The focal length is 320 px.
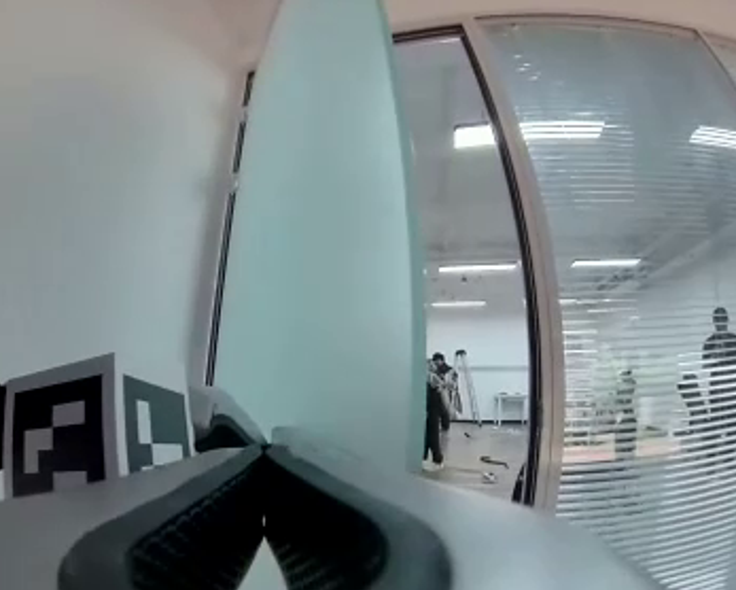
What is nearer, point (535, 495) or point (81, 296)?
point (81, 296)

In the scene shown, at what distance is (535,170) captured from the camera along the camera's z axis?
2.933 feet

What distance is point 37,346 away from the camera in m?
0.317

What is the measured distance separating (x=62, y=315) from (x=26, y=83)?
40.0 centimetres

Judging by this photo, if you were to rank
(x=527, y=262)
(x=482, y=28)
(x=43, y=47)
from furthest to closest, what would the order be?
1. (x=482, y=28)
2. (x=527, y=262)
3. (x=43, y=47)

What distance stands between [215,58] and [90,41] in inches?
19.43

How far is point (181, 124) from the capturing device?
0.653 meters

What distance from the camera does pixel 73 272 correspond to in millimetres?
386

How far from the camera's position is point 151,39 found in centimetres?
51.5

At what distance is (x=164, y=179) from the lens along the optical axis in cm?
60.8

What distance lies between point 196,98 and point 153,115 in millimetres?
201

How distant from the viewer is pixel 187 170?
689 mm

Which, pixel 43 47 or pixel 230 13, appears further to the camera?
pixel 230 13

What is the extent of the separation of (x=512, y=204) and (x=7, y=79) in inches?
43.16

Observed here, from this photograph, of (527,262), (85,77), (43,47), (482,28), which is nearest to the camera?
(43,47)

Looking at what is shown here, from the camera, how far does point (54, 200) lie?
0.342m

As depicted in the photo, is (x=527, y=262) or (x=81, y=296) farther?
(x=527, y=262)

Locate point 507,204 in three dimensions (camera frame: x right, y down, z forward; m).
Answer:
(0.382, -0.235, 0.862)

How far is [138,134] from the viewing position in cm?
51.9

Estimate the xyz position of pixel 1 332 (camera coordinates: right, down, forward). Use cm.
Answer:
(-50.2, 5.8, 25.9)

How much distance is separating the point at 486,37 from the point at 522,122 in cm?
47.6

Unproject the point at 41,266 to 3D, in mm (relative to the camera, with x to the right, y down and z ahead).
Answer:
(-492, -44, 326)

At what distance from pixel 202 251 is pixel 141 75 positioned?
18.32 inches
